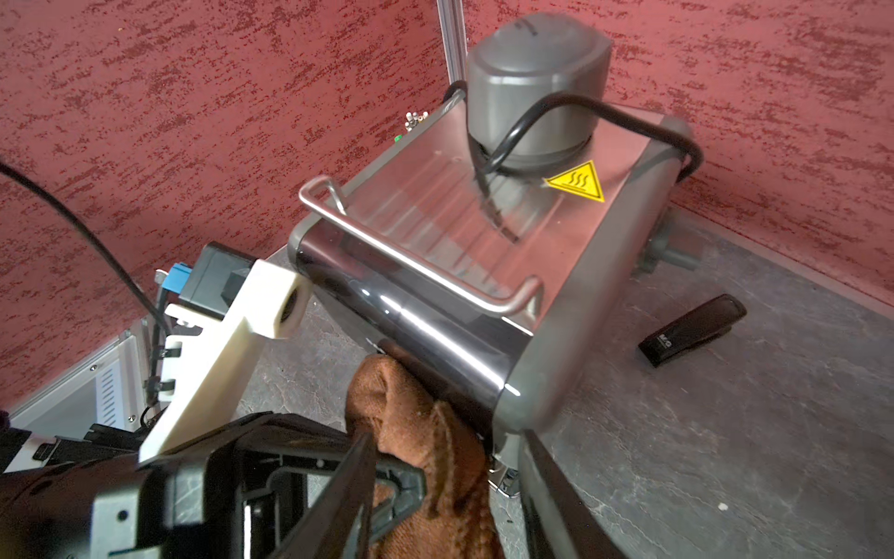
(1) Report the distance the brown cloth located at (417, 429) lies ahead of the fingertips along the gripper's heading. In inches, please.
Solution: about 1.2 in
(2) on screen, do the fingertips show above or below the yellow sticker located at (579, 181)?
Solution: below
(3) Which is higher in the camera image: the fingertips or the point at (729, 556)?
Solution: the fingertips
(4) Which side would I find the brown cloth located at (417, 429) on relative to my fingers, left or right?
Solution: left
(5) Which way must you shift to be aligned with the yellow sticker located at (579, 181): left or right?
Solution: right
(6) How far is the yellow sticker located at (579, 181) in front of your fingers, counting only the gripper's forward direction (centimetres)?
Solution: about 11.5 cm
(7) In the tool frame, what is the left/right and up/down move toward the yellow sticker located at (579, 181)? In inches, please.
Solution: right by 2.9 in, up by 2.1 in
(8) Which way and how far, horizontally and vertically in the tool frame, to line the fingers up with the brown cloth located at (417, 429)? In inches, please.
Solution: left by 0.4 in, down by 1.2 in
